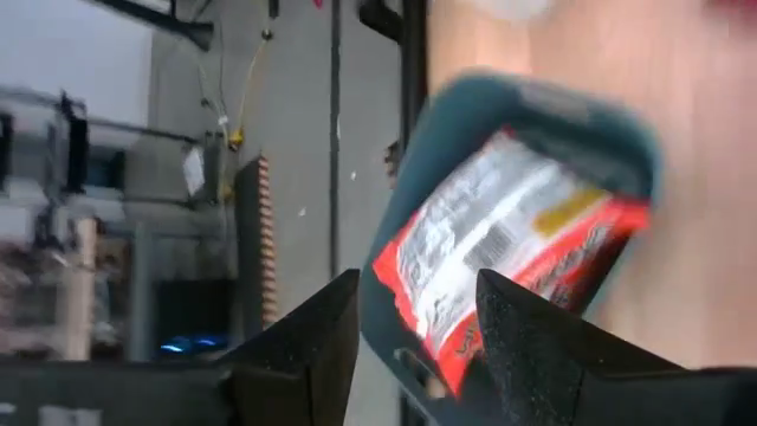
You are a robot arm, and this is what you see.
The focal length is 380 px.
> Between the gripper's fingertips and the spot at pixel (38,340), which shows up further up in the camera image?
the gripper's fingertips
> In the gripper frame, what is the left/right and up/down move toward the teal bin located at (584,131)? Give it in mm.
103mm to the right, then 27mm up
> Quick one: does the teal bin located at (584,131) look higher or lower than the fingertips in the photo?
higher
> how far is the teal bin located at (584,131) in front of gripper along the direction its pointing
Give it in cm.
12.0cm
